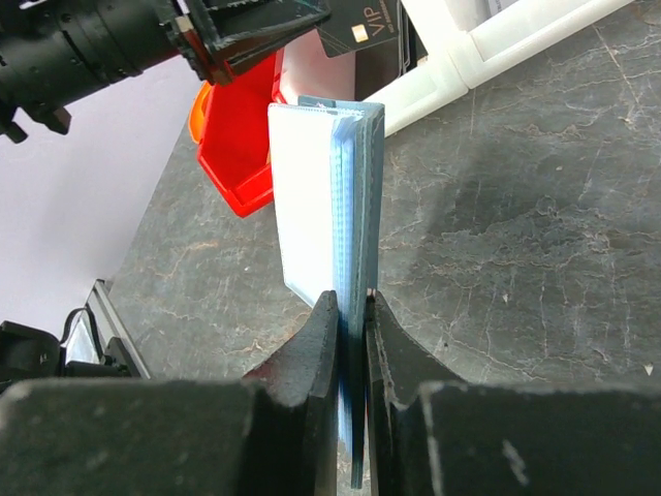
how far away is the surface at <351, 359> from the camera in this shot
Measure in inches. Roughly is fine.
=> 4 in
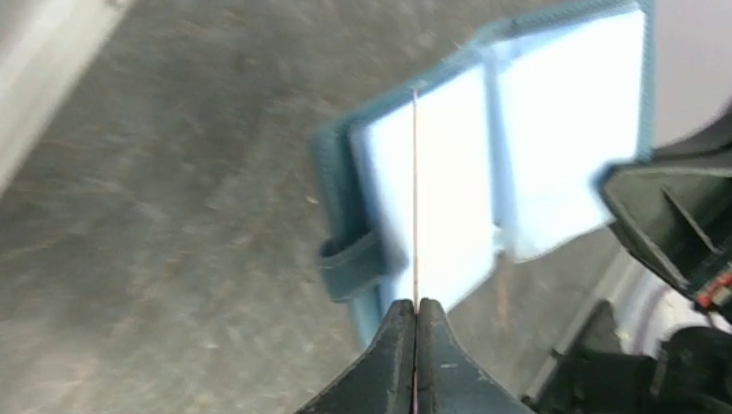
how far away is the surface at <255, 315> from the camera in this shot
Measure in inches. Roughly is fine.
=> 11 in
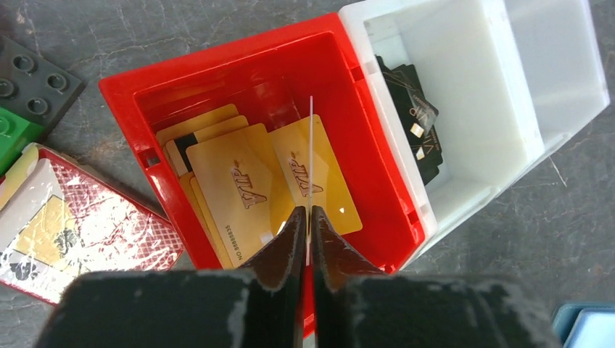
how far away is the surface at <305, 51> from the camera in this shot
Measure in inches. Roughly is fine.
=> 7 in
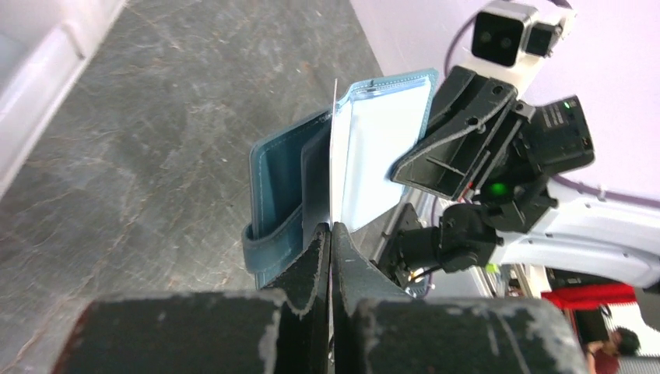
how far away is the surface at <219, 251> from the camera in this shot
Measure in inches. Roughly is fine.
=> 11 in
